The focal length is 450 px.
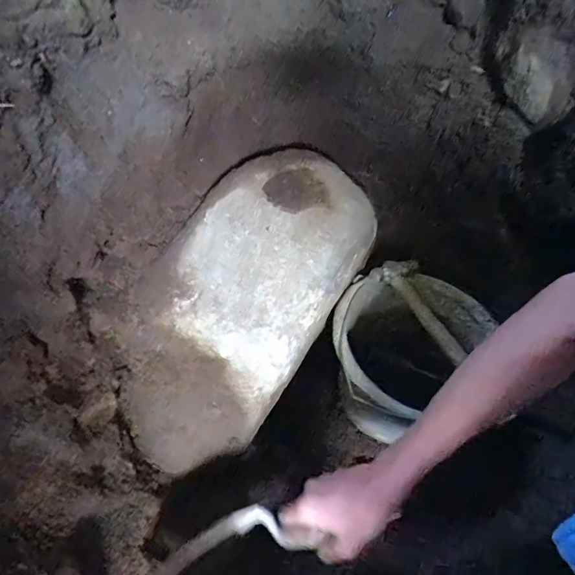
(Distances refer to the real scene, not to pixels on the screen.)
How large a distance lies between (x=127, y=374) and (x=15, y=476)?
0.189m

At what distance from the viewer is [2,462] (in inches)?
17.36

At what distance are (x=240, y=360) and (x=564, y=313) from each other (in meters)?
0.363

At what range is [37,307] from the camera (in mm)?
485

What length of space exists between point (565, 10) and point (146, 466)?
0.716 meters

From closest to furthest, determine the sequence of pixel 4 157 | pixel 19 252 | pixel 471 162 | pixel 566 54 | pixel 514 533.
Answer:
1. pixel 4 157
2. pixel 19 252
3. pixel 566 54
4. pixel 514 533
5. pixel 471 162

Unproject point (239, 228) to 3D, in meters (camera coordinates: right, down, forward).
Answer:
(-0.060, -0.074, 0.570)

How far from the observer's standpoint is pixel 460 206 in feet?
2.573

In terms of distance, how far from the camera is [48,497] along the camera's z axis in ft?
1.531

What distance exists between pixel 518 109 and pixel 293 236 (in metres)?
0.390

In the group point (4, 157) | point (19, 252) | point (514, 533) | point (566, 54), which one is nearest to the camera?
point (4, 157)

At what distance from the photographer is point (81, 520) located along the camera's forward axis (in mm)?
486

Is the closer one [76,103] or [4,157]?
[4,157]

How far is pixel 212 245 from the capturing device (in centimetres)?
58.4

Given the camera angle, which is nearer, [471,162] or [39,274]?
[39,274]

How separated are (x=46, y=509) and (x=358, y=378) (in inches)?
14.49

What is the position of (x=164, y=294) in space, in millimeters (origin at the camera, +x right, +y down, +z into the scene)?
(-167, 9, 610)

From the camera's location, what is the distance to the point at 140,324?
61.5 centimetres

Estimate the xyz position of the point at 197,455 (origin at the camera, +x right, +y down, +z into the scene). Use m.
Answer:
(-0.118, 0.221, 0.592)

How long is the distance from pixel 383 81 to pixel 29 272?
1.825ft

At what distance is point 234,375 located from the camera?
58.4 centimetres

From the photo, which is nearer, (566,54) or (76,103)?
(76,103)

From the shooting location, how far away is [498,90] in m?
0.607
